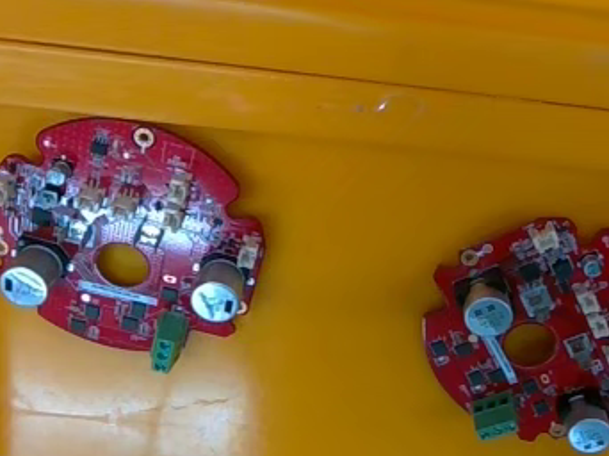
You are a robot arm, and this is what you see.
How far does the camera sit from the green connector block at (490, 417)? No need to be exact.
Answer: 26 centimeters
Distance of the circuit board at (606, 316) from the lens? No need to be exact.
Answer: 25 centimeters
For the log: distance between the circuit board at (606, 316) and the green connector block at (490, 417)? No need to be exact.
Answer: 6 centimeters
